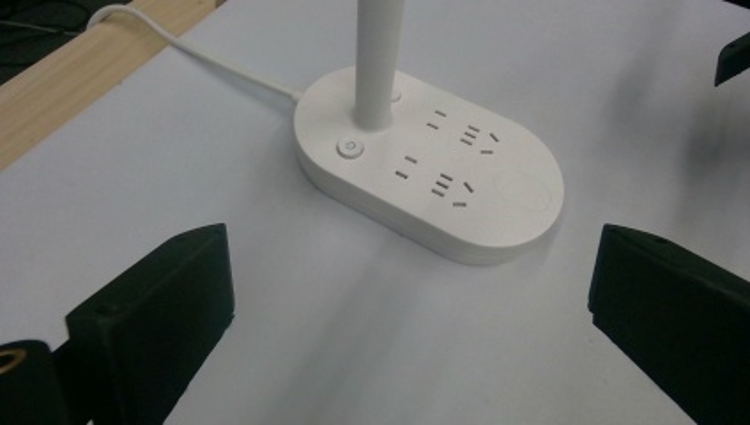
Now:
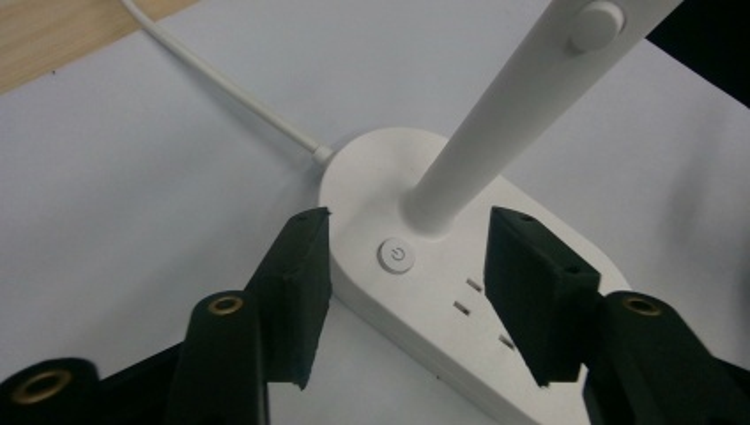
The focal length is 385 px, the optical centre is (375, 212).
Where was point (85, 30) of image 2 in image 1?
[136, 56]
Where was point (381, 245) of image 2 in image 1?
[338, 141]
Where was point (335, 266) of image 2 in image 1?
[306, 159]
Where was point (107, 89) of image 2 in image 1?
[153, 86]
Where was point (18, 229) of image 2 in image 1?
[114, 176]
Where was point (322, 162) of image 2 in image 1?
[296, 100]
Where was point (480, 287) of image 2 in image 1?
[415, 160]
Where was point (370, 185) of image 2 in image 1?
[329, 106]
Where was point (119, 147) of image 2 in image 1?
[165, 120]
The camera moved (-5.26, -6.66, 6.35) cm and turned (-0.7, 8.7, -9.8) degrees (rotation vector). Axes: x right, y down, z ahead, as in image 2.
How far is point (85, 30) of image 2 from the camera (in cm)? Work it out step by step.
Match in image 1: (136, 56)
Lens distortion: small
Corrected for the turn = (136, 56) rotated by (0.7, -8.7, 9.8) degrees = (80, -16)
Shift in y = -16 - 30 = -46 px
Pixels from centre = -16 - 212 = -228 px
Depth = (focal length * move down - pixels from centre * move ahead) / shift = (385 * (-6.66) - (-228) * 6.35) / (-46) = (-2564.1 - (-1447.8)) / (-46) = -1116.3 / (-46) = 24.3 cm
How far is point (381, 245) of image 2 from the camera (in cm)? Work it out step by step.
Match in image 1: (338, 141)
Lens distortion: small
Corrected for the turn = (338, 141) rotated by (0.7, -8.7, 9.8) degrees = (291, 124)
Shift in y = 124 - 245 = -121 px
Pixels from centre = 124 - 212 = -88 px
Depth = (focal length * move down - pixels from centre * move ahead) / shift = (385 * (-6.66) - (-88) * 6.35) / (-121) = (-2564.1 - (-558.8)) / (-121) = -2005.3 / (-121) = 16.6 cm
